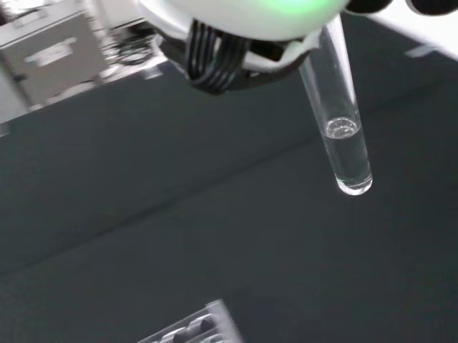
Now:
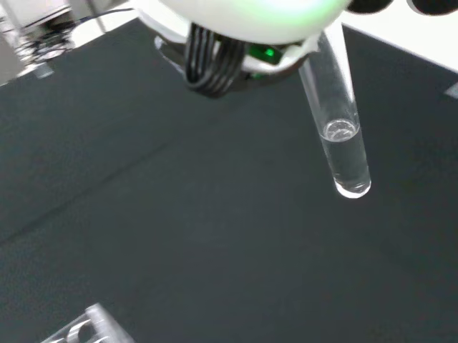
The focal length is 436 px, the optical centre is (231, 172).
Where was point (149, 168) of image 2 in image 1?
[252, 176]
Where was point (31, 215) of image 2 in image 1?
[138, 206]
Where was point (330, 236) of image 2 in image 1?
[445, 271]
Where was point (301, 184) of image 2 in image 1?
[412, 213]
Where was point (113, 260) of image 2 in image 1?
[216, 260]
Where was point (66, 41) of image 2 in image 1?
[148, 46]
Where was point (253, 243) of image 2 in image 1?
[360, 266]
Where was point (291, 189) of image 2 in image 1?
[401, 217]
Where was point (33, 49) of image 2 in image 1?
[118, 50]
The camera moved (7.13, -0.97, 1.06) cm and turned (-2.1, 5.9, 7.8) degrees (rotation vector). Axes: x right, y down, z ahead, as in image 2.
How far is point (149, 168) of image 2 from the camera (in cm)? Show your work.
In image 1: (252, 176)
Lens distortion: small
Corrected for the turn = (252, 176) rotated by (2.1, -5.9, -7.8) degrees = (206, 160)
Shift in x = 206 - 149 = 57 px
Pixels from centre = 206 - 231 = -25 px
Depth = (focal length · move right - pixels from centre · move ahead) / shift = (436 · 7.13 - (-25) · 1.06) / 57 = (3108.68 - (-26.5)) / 57 = 3135.18 / 57 = 55.0 cm
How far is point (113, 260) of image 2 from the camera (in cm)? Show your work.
In image 1: (216, 260)
Lens distortion: small
Corrected for the turn = (216, 260) rotated by (2.1, -5.9, -7.8) degrees = (182, 248)
Shift in x = 182 - 113 = 69 px
Pixels from centre = 182 - 231 = -49 px
Depth = (focal length · move right - pixels from centre · move ahead) / shift = (436 · 7.13 - (-49) · 1.06) / 69 = (3108.68 - (-51.94)) / 69 = 3160.62 / 69 = 45.8 cm
